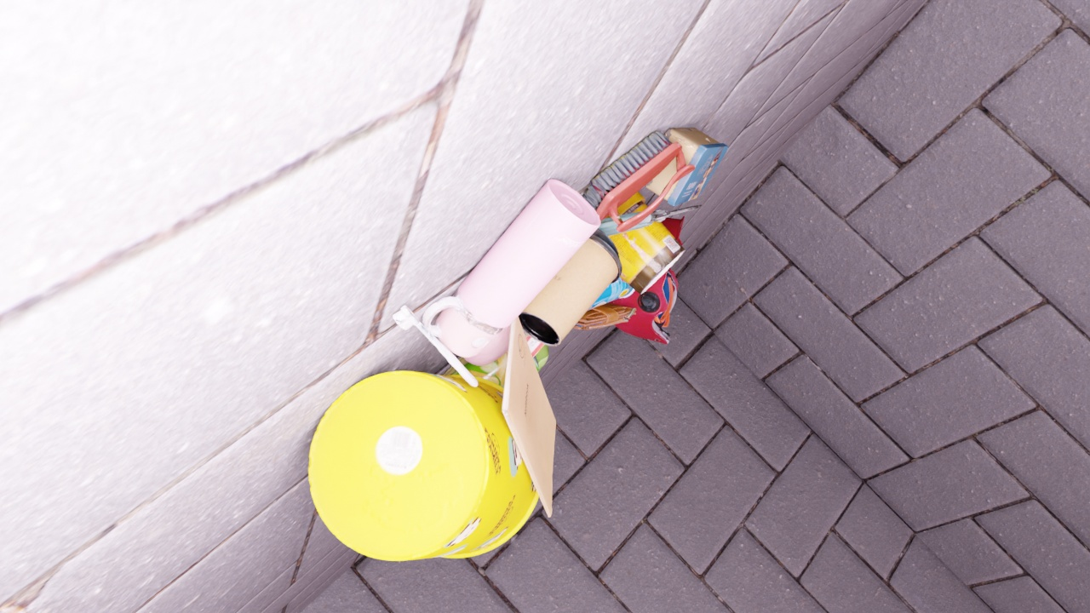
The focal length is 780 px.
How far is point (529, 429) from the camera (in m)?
0.921
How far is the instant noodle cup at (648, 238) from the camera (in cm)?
115.0
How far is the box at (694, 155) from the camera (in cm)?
104.0
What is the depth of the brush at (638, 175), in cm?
90.7
